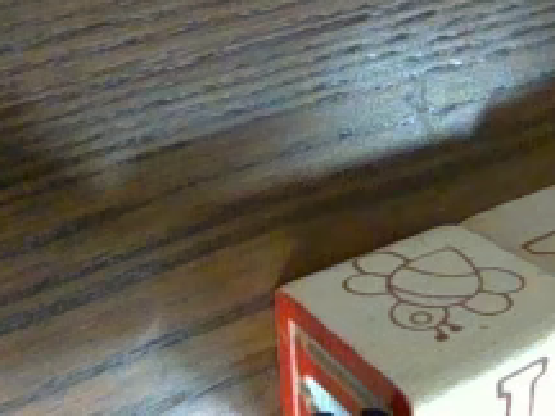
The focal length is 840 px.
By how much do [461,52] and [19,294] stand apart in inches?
2.58

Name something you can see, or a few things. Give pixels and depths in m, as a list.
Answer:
- bug block (430, 301): 0.104 m

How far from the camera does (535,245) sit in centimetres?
11.8

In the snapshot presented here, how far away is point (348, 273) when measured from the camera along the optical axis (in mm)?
112

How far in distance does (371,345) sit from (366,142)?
2.9 cm

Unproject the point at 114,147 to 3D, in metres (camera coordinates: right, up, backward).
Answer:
(-0.018, 0.007, -0.095)

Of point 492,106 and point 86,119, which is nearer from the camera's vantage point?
point 86,119

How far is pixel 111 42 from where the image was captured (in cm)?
9.0

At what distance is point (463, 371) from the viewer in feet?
0.304

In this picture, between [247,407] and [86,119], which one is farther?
[247,407]

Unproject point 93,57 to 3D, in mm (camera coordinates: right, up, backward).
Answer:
(-19, 16, -90)

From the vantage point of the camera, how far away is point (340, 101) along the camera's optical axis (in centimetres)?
10.8

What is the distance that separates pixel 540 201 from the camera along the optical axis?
0.129 metres

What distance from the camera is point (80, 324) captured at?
0.331 feet

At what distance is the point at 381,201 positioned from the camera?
0.386ft

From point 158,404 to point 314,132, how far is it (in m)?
0.040

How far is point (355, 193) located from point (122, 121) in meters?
0.036

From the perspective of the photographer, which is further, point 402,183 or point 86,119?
point 402,183
